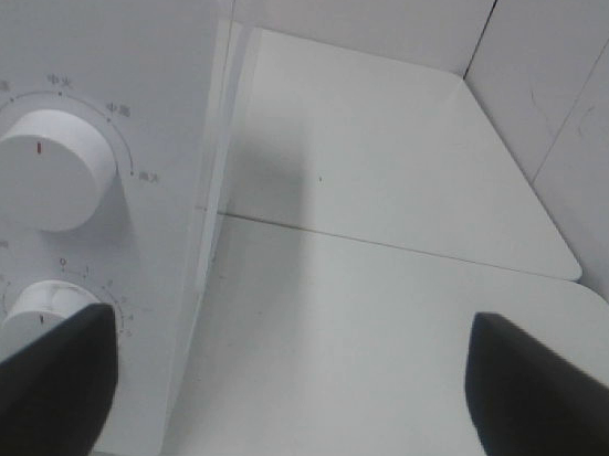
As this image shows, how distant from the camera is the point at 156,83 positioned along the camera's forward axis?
0.175m

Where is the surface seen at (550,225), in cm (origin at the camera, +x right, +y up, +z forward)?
(27.1, 0.3, 61.6)

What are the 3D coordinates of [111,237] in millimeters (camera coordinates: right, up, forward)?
(-73, -4, 209)

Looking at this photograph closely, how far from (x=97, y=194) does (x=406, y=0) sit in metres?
0.845

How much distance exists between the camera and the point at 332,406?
357mm

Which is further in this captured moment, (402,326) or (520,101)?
(520,101)

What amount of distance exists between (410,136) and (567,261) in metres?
0.259

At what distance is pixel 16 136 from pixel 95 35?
4.0 centimetres

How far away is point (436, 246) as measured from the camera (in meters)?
0.533

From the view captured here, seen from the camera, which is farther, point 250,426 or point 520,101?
point 520,101

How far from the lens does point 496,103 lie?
833mm

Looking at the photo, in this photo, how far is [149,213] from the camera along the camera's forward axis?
20.3 cm

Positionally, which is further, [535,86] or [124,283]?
[535,86]

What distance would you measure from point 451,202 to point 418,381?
0.887 feet

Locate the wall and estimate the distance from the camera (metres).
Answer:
(596, 124), 0.584 metres

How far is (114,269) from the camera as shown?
0.716 feet

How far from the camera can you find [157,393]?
263 mm

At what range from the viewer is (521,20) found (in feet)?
2.636
